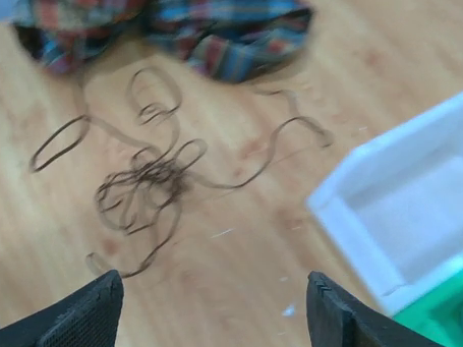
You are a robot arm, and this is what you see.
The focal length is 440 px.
- L/R offset from the fingertips to the plaid cloth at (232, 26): right: 0.4 centimeters
- jaw tips to the plaid cloth forward along the gripper's pointing direction: 37.5 centimeters
